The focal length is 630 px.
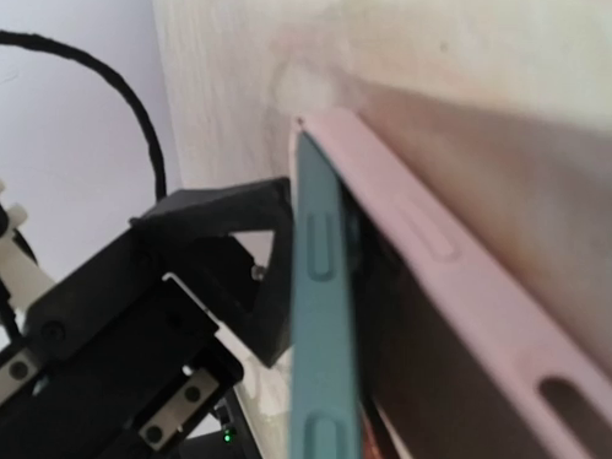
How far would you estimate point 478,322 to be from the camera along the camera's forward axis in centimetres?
7.7

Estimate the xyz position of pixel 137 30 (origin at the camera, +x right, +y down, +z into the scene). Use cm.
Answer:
(-16.5, -19.6, 59.1)

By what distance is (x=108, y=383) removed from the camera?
19.0 centimetres

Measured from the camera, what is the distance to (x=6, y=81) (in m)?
0.568

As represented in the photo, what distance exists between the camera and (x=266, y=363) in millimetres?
203

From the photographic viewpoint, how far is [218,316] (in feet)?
0.687

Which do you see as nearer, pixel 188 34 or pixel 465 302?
pixel 465 302

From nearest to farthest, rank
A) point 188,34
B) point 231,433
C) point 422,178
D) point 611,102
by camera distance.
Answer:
point 611,102 < point 422,178 < point 188,34 < point 231,433

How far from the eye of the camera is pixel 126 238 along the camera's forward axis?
0.210m

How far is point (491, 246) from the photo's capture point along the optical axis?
91mm

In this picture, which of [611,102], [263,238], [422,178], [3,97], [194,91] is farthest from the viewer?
[3,97]

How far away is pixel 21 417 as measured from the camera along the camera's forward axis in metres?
0.172

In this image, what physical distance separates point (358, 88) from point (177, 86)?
1.229 ft

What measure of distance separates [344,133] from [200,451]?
43.0cm

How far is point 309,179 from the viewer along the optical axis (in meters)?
0.110

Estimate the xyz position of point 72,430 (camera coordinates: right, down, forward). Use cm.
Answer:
(-7.1, 6.1, 17.8)

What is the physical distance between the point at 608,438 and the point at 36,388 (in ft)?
0.576

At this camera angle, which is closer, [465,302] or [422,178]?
[465,302]

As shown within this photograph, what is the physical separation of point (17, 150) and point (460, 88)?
59.0cm

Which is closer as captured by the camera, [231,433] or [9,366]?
[9,366]

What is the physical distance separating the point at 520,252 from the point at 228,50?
0.636ft

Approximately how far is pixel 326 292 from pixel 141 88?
56.9cm

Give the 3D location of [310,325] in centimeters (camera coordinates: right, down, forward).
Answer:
(0.1, 1.2, 8.0)
